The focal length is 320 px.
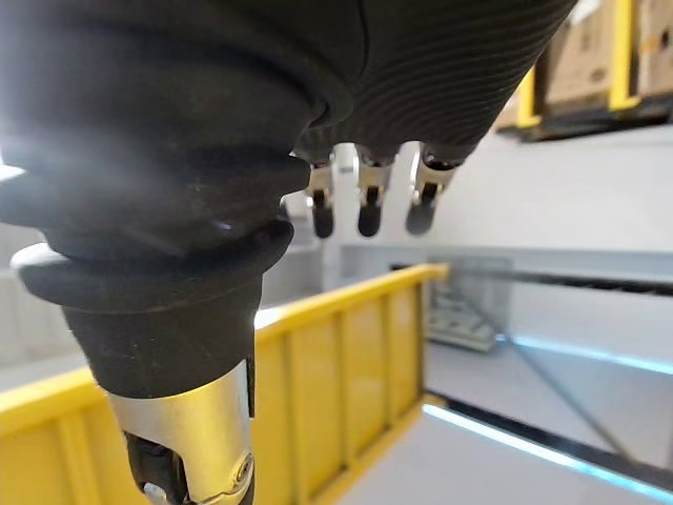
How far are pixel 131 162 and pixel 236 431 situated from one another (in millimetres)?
79

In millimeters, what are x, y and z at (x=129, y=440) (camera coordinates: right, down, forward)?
(-54, 46, 86)

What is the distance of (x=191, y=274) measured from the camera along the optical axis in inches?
2.35

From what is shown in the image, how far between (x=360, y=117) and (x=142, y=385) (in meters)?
0.08

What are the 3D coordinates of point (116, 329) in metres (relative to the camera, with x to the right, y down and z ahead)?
(-0.045, 0.013, 0.067)

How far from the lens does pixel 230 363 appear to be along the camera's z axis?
86 mm

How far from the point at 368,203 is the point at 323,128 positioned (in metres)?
0.07

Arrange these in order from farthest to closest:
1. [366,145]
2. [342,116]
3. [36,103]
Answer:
[366,145]
[342,116]
[36,103]

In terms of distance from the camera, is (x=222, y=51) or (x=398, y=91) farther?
(x=398, y=91)

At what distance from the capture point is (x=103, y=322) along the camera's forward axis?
0.217ft

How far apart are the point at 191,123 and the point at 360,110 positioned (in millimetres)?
44

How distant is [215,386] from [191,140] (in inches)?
2.48

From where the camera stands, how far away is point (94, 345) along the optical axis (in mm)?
70

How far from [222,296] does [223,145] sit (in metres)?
0.03

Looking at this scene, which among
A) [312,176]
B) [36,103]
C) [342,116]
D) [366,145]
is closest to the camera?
[36,103]

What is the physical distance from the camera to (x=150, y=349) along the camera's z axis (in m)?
0.07

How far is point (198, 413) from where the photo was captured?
0.08m

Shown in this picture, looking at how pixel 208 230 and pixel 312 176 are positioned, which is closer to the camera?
pixel 208 230

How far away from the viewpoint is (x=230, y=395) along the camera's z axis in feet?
0.29

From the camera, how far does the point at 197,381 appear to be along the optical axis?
0.08 meters

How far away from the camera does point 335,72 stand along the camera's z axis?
5.7cm

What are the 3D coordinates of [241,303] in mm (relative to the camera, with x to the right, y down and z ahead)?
(-22, 9, 78)

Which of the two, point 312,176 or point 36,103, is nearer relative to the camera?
point 36,103
